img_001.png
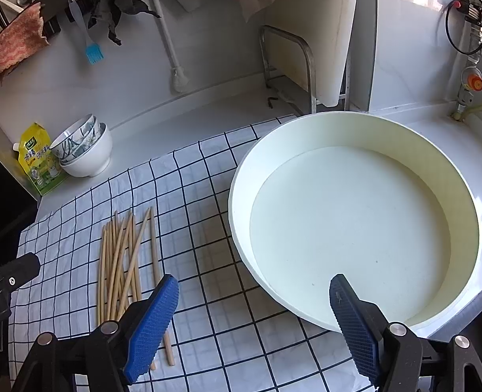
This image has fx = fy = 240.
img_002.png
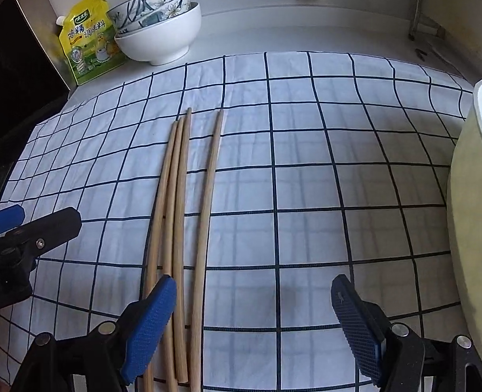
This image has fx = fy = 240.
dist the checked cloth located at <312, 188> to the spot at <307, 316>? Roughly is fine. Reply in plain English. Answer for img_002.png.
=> The real-world distance between the checked cloth located at <312, 188> and the spot at <307, 316> is approximately 9 cm.
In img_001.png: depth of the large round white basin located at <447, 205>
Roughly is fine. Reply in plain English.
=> The distance between the lens and the large round white basin located at <447, 205> is 23 cm.
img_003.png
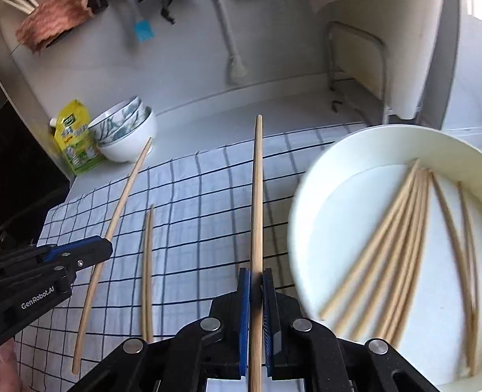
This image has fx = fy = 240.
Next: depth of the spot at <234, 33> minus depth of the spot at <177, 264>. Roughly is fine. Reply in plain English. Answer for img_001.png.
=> The spot at <234, 33> is farther from the camera than the spot at <177, 264> by 14 cm.
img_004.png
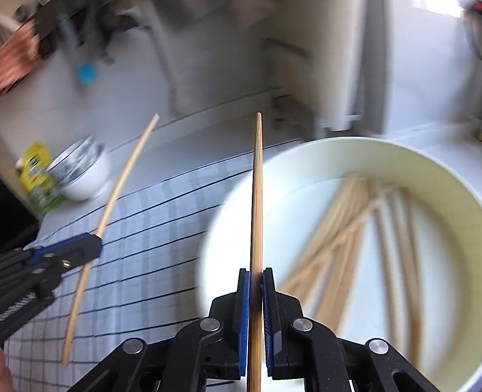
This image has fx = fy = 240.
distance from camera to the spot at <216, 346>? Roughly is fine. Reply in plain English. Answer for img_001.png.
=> Relative to the camera, the spot at <216, 346> sits at a depth of 23 cm.
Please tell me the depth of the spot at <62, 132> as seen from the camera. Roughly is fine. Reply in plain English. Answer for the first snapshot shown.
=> Relative to the camera, the spot at <62, 132> sits at a depth of 43 cm.
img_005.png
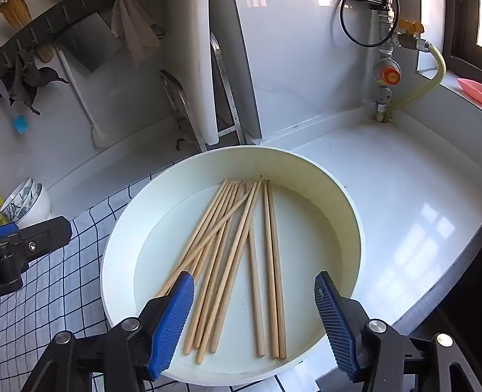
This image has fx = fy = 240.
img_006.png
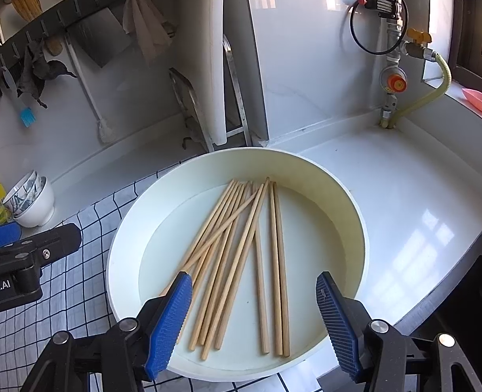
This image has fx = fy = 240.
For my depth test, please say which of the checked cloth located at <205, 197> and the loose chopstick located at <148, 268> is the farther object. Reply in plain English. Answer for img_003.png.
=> Between the checked cloth located at <205, 197> and the loose chopstick located at <148, 268>, the greater distance from the camera belongs to the checked cloth.
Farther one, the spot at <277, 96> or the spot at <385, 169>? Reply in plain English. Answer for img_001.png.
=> Ranking the spot at <277, 96> and the spot at <385, 169> by depth, the farther comes out as the spot at <277, 96>.
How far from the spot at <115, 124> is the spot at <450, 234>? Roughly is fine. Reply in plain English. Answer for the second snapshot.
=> The Euclidean distance from the spot at <450, 234> to the spot at <115, 124> measures 34 cm.
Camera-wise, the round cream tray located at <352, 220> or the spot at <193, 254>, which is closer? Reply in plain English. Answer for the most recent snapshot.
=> Of the round cream tray located at <352, 220> and the spot at <193, 254>, the shallower in depth is the round cream tray located at <352, 220>.
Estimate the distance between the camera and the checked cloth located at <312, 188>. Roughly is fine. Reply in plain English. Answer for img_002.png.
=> Looking through the camera, the checked cloth located at <312, 188> is about 17 cm away.
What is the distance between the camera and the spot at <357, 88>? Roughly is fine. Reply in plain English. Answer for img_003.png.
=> The camera sees the spot at <357, 88> at a depth of 43 cm.
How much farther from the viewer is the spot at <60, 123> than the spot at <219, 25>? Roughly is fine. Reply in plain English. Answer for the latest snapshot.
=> The additional distance from the camera to the spot at <60, 123>, beyond the spot at <219, 25>, is 19 cm.
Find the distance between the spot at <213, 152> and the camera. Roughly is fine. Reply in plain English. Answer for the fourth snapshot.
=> Relative to the camera, the spot at <213, 152> sits at a depth of 45 cm.
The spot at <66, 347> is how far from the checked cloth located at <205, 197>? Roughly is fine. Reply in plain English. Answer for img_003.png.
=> Between the checked cloth located at <205, 197> and the spot at <66, 347>, the distance is 32 cm.
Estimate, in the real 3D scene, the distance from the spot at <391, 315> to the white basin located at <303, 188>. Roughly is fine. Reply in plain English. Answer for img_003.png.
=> The vector from the spot at <391, 315> to the white basin located at <303, 188> has a length of 14 cm.
